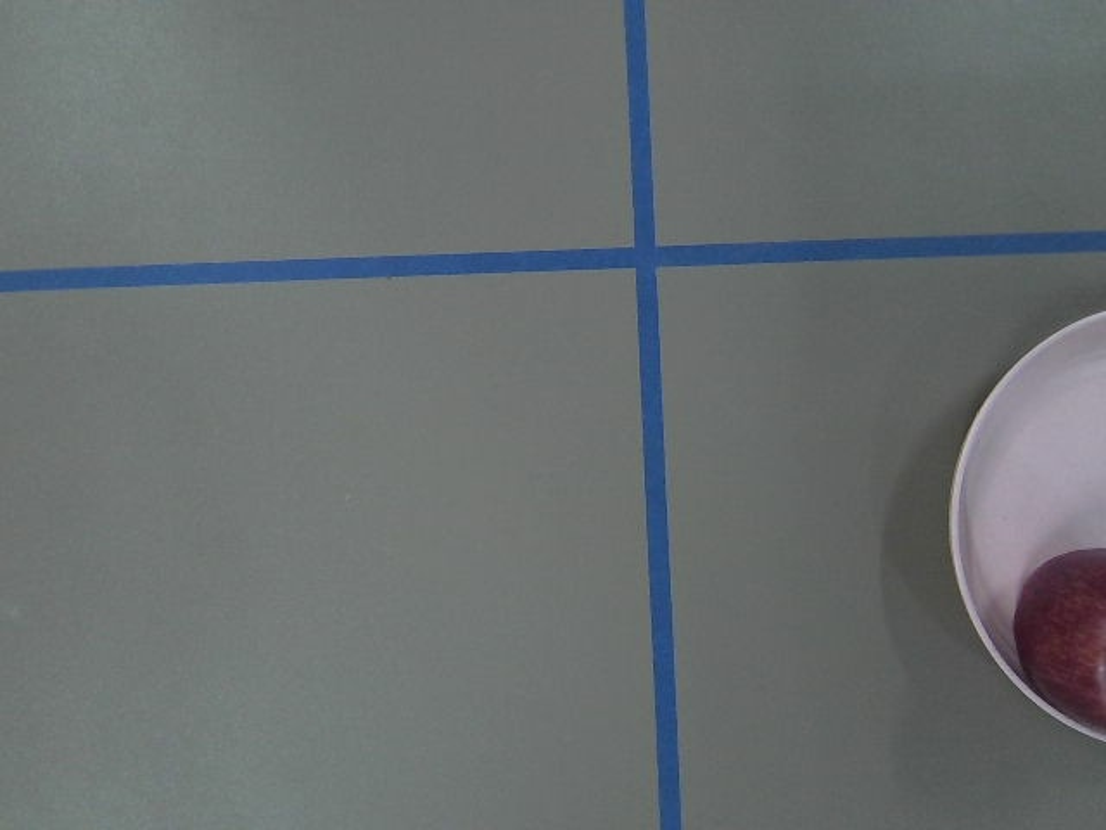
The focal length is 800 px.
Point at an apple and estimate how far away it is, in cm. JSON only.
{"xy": [1072, 632], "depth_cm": 32.0}
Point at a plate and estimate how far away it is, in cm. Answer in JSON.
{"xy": [1020, 469], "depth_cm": 37.6}
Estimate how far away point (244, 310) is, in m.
0.38
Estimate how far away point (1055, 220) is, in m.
0.39
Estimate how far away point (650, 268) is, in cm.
38.5
